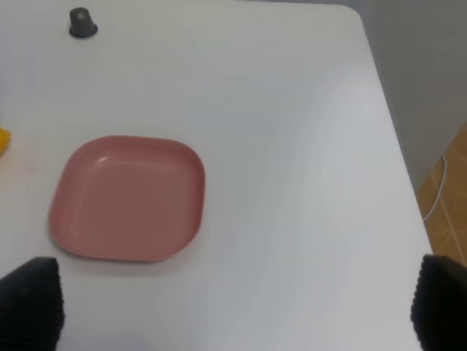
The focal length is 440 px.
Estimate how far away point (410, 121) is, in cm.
96.8
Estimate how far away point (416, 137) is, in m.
1.023
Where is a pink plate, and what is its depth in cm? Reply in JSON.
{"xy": [128, 197], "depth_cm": 42.9}
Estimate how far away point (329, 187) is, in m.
0.453
